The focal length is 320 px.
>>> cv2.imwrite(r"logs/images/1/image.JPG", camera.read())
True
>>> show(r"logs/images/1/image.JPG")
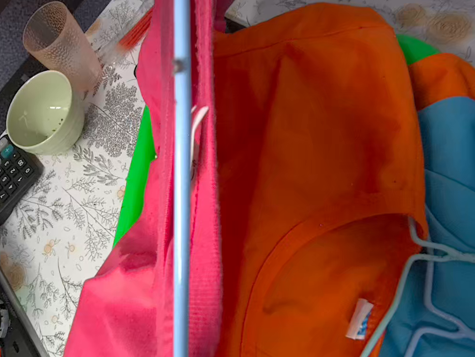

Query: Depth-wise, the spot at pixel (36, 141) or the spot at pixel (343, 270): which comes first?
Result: the spot at pixel (343, 270)
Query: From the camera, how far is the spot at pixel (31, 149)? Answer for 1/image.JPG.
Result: 39.7 centimeters
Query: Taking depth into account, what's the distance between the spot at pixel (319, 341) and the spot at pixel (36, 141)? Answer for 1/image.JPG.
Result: 44.8 centimeters
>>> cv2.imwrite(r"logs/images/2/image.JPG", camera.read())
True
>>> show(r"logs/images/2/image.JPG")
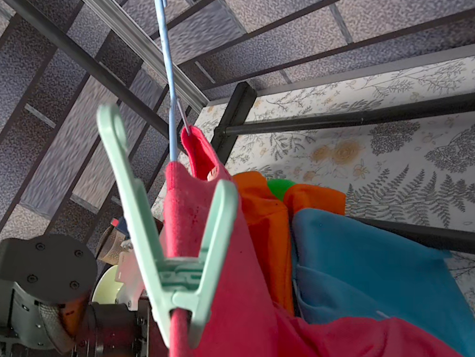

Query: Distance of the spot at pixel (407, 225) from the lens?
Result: 37.8 centimeters
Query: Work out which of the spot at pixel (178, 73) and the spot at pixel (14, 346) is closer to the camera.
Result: the spot at pixel (14, 346)
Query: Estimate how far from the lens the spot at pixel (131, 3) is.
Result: 72.2 centimeters
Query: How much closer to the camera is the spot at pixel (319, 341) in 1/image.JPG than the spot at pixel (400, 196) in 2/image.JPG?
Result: 20.1 centimeters
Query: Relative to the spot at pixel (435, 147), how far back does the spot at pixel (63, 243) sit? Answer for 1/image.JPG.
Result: 14.3 centimeters
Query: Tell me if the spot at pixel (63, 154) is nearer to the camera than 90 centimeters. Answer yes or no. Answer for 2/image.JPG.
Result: yes
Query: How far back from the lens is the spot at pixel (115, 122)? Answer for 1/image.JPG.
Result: 46.1 centimeters
